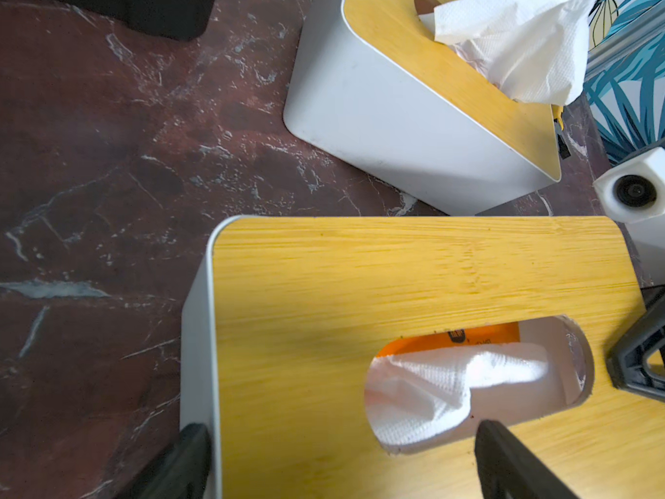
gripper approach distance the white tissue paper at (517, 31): 18.1 centimetres
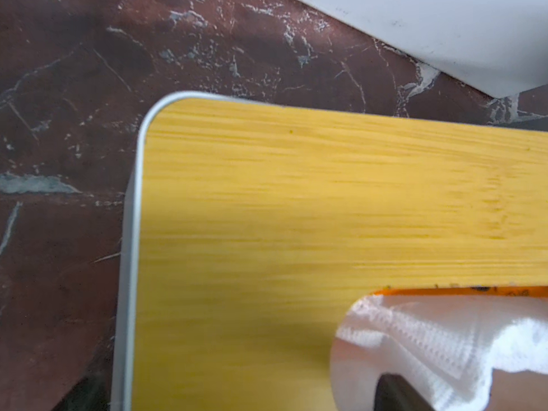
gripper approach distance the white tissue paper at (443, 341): 1.0 centimetres
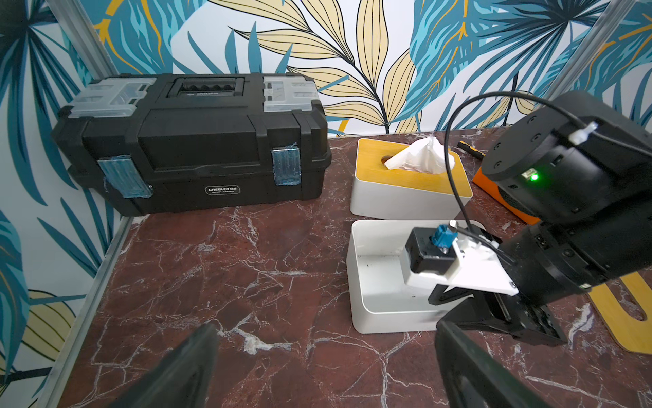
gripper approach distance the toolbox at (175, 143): 28.4 centimetres
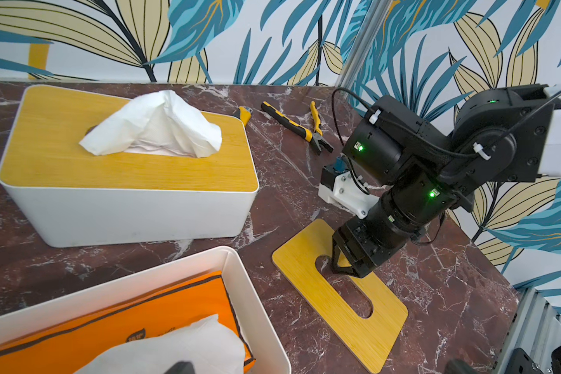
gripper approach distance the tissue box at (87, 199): 15.5 centimetres
